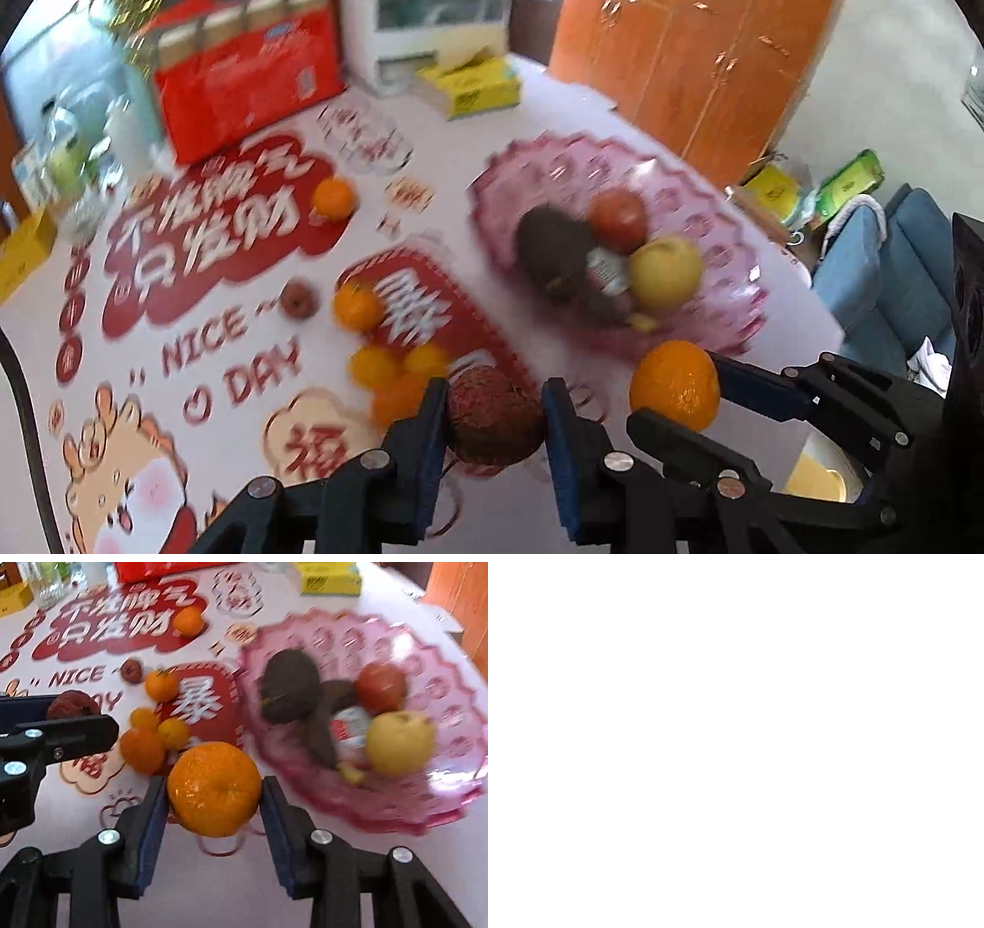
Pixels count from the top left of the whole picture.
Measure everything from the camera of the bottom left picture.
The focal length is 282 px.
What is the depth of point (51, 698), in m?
0.132
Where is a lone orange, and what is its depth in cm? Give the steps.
Location: (189, 621)
Opposite edges: (179, 632), (201, 612)
Span in pixels = sqrt((201 - 179)**2 + (632 - 612)**2) = 30 px
Real span ~ 4.3 cm
Depth = focal length * real span / span in pixels = 282 * 4.3 / 30 = 40.4 cm
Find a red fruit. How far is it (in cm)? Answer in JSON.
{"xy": [381, 688], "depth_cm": 24.5}
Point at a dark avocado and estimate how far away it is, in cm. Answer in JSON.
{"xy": [289, 688], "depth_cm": 21.7}
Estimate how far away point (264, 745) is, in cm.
20.0
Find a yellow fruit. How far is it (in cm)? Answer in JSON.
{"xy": [400, 743], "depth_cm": 19.4}
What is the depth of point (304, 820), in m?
0.086
